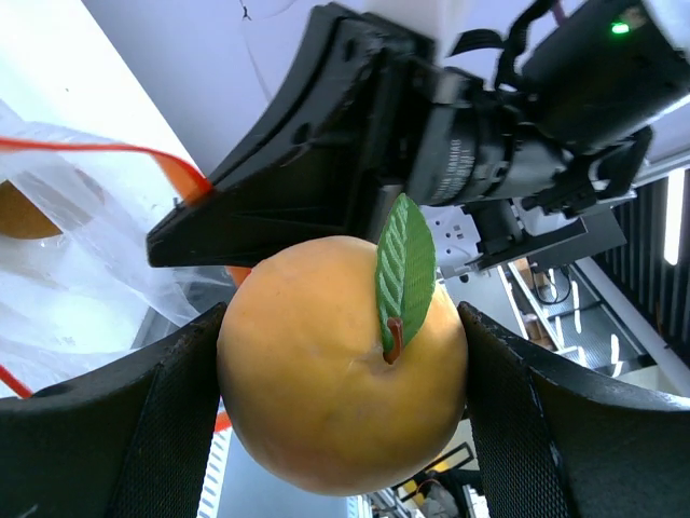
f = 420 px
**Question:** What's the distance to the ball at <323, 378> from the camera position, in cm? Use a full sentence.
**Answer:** From the lens, the ball at <323, 378> is about 10.3cm away.

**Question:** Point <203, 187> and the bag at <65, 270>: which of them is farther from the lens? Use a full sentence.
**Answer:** When point <203, 187> and the bag at <65, 270> are compared by camera distance, the farther is the bag at <65, 270>.

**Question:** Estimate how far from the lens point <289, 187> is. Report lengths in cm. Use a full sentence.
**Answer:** The distance from the camera to point <289, 187> is 15.6cm.

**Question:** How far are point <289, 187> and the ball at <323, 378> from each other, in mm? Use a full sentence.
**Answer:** Point <289, 187> and the ball at <323, 378> are 79mm apart.

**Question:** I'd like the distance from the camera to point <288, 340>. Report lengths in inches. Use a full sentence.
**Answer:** The depth of point <288, 340> is 4.2in.

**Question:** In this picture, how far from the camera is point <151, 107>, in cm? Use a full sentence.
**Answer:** Point <151, 107> appears at a camera distance of 56.1cm.

